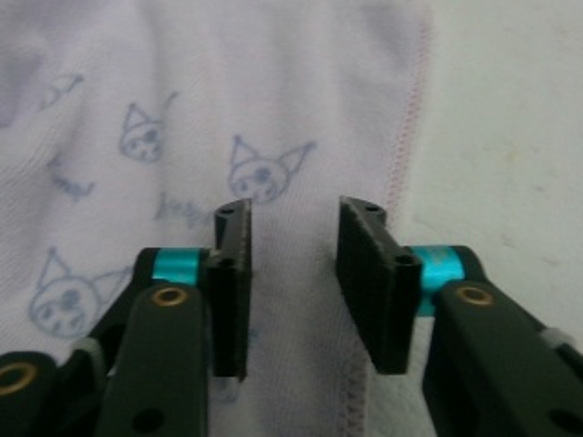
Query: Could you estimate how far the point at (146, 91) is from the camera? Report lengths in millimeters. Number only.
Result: 118
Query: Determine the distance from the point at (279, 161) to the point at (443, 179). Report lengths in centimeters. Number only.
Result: 5.4
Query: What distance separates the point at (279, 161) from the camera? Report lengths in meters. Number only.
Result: 0.106
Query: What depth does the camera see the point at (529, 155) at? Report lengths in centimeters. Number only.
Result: 13.1
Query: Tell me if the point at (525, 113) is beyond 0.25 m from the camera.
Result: No.
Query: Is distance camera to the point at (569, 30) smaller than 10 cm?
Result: No.
